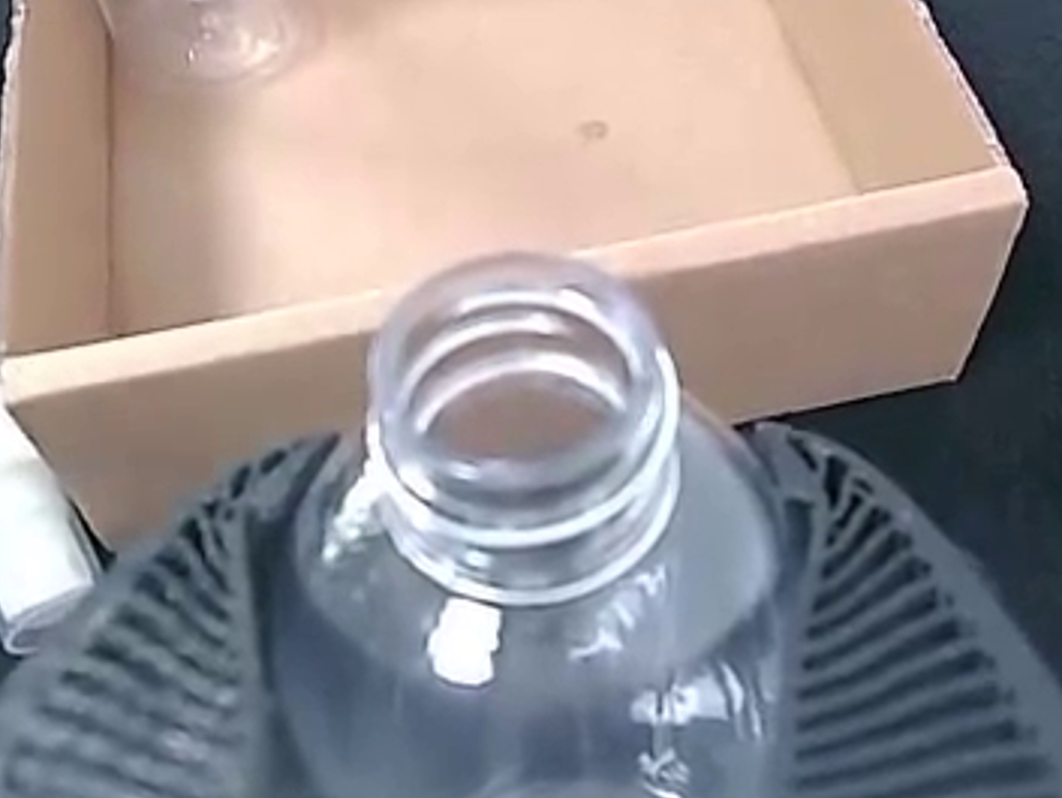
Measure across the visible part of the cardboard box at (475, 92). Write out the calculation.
Physical span ≈ 14.7 cm
Edge pixels: (0, 185), (922, 6)
Span in pixels = √((922 − 0)² + (185 − 6)²) = 939 px
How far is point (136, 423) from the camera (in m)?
0.19
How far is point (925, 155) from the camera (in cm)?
22.6
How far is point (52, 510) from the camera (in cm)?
21.7
